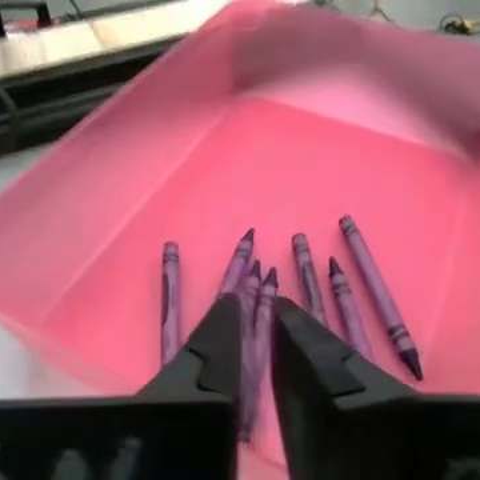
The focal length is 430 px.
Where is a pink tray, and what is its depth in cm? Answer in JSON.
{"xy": [312, 115], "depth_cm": 31.7}
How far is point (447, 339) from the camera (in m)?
0.197
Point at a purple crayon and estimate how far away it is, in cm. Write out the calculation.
Position in the image: (390, 314)
Endpoints: (344, 218), (420, 379)
Span in the image = sqrt((420 - 344)^2 + (379 - 218)^2) = 178 px
Real span ≈ 9.2 cm
Distance = focal length * real span / span in the image = 430 * 9.2 / 178 = 22.2 cm
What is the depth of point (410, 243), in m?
0.235
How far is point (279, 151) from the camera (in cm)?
29.1
